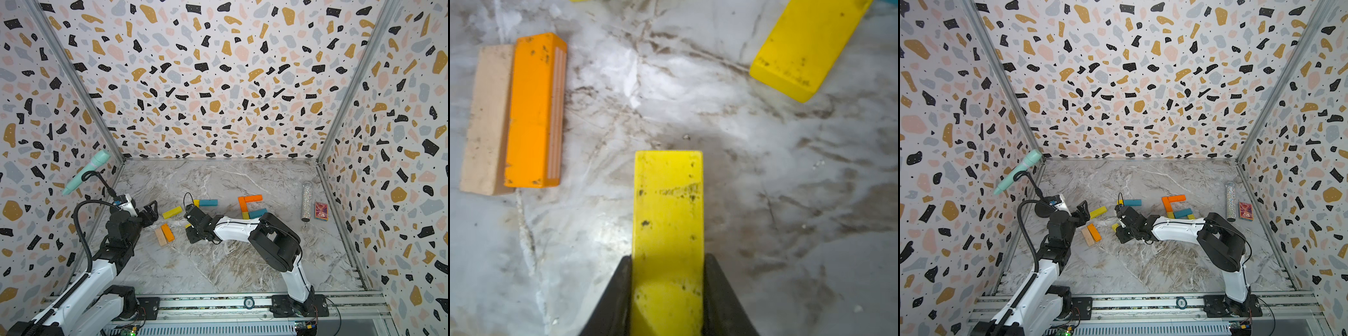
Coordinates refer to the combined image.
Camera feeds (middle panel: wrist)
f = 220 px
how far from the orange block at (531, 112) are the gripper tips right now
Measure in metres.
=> 0.113 m
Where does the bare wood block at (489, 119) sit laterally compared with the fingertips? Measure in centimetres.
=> 11.5 cm left
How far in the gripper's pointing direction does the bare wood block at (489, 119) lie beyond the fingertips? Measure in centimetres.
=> 6.6 cm
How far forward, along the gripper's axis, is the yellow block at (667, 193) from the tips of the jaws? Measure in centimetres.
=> 0.9 cm
